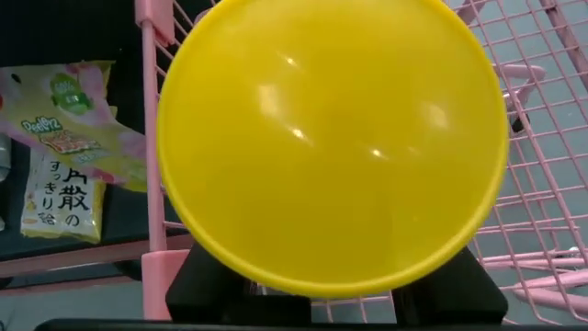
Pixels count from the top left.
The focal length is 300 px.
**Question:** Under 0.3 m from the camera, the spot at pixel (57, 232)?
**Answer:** no

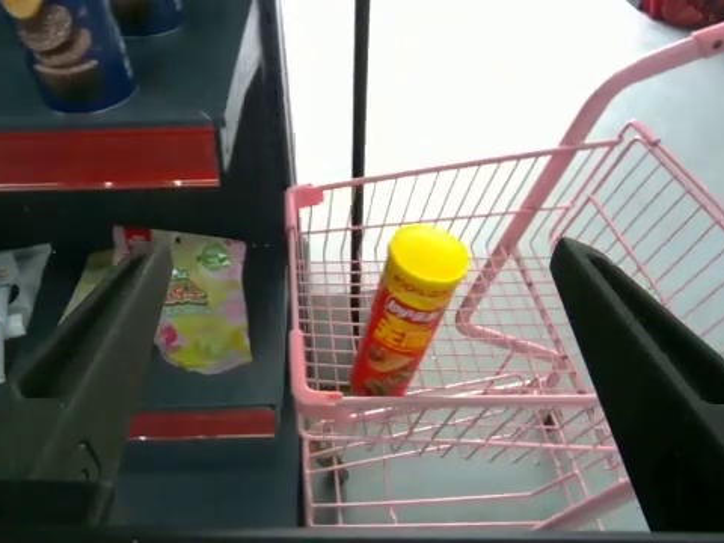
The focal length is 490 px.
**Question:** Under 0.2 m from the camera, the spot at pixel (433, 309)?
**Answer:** no

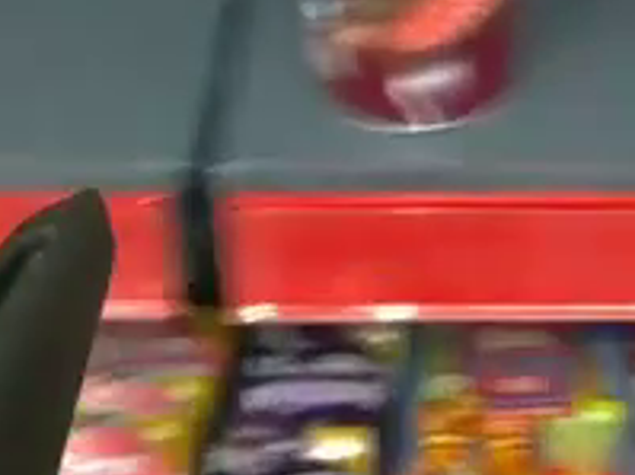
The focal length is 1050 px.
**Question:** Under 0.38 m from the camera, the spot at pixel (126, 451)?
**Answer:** no

